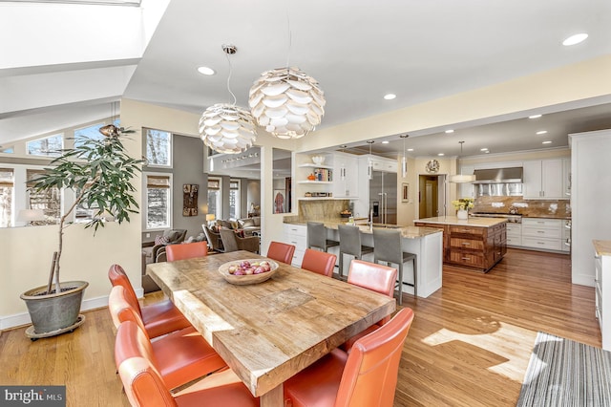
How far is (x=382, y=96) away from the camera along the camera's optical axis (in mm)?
3375

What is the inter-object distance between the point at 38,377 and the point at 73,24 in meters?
2.81

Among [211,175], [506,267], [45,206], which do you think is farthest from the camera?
[211,175]

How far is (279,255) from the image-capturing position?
2789 millimetres

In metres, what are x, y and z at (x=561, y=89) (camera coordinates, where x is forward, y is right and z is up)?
(2.57, 2.49, 1.11)

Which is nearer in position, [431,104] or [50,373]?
[50,373]

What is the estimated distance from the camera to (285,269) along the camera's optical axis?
2291 mm

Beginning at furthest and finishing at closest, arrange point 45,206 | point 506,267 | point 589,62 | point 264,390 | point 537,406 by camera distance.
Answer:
point 506,267
point 45,206
point 589,62
point 537,406
point 264,390

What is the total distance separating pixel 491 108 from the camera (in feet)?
9.78

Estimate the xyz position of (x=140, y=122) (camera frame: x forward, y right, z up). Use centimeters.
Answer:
(352, -219, 107)

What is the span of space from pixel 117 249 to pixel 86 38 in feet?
7.82

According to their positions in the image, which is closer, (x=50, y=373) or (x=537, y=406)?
(x=537, y=406)

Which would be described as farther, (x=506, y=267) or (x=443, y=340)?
(x=506, y=267)

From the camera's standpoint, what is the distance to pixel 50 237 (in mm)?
2975

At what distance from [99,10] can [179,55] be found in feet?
2.34

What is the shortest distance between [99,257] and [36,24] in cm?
245

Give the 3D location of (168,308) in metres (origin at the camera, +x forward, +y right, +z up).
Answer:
(2.12, -1.10, -0.84)

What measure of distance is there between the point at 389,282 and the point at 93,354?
2.59 m

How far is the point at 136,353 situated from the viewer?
900mm

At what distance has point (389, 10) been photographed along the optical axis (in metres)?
1.78

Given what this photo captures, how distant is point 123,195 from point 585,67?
4.79m

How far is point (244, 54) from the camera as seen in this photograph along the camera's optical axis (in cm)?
235

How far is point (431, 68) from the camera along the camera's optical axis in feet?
8.55
